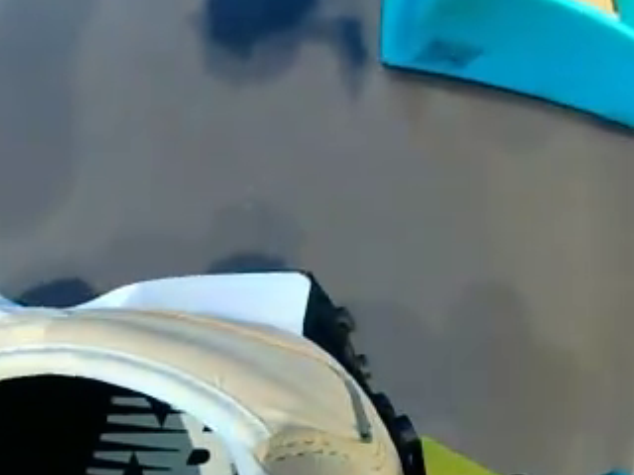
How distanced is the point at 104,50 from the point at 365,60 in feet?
0.698

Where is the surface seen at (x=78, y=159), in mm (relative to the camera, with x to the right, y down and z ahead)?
(-183, -63, 278)

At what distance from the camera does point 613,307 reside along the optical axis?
341 millimetres

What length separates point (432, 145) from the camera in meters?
0.317

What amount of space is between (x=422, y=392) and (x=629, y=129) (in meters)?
0.360

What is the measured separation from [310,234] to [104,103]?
0.193 meters

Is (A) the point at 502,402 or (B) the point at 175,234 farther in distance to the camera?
(A) the point at 502,402

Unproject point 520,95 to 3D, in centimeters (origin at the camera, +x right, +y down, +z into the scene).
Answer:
(17.7, -13.4, 33.2)

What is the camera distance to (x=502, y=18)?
21.7cm

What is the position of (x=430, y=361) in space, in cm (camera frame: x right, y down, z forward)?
(8.9, 9.7, 30.9)

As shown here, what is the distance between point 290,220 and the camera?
29.9 centimetres

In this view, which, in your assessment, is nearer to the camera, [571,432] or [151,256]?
[151,256]

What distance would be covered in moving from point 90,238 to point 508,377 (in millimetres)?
357

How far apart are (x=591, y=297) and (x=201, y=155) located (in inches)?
14.46

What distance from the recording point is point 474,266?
0.318 m

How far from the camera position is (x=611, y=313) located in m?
0.340

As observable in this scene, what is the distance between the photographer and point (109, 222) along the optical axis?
0.919 ft

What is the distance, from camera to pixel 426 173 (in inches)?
12.40

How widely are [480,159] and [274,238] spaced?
0.585 feet

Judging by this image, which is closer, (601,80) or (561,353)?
(601,80)

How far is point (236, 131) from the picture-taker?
0.296 metres
